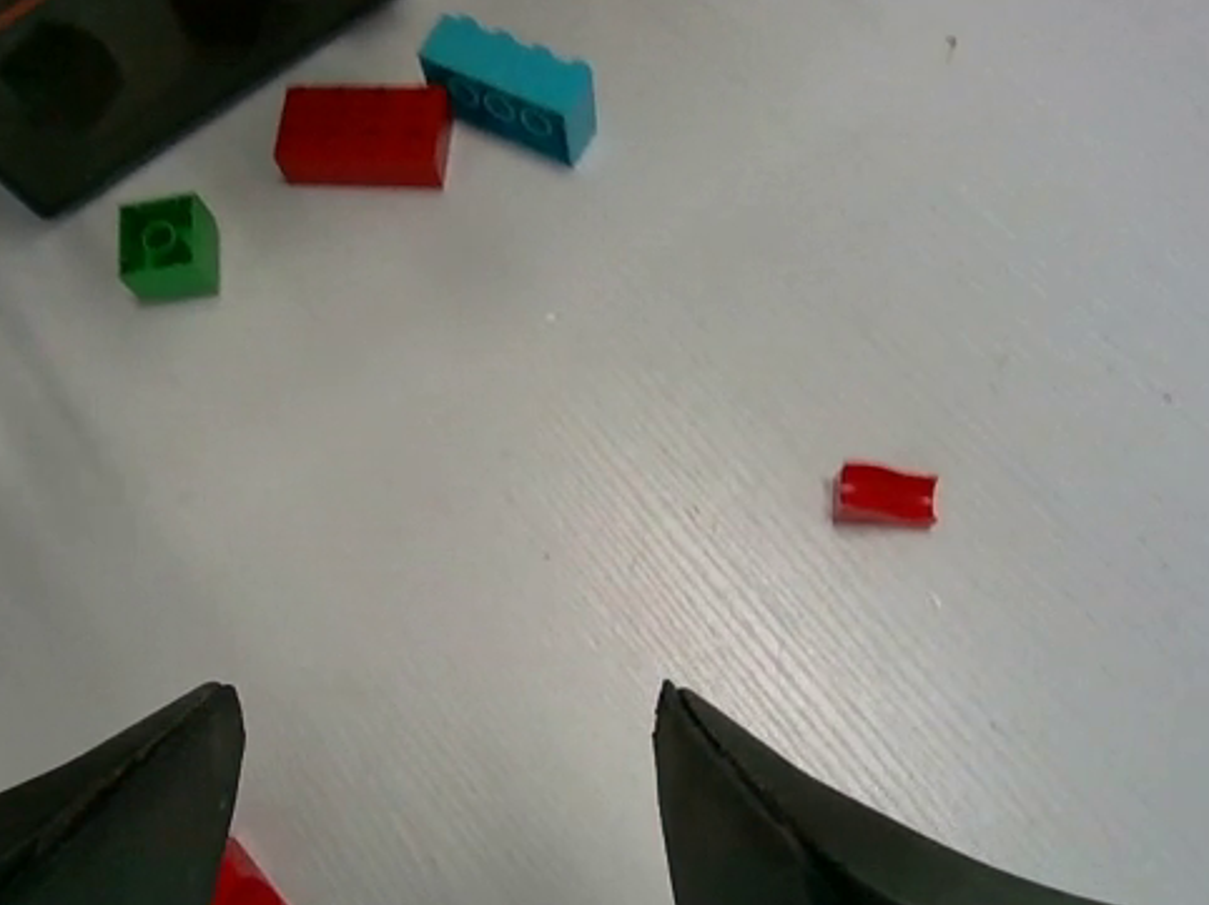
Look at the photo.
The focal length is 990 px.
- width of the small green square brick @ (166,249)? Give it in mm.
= 37
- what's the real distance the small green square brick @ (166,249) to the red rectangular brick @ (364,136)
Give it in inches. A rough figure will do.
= 3
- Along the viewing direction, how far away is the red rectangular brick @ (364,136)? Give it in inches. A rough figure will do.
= 15
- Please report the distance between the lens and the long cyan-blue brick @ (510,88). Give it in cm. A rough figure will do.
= 35
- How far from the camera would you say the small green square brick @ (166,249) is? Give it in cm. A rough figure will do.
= 37
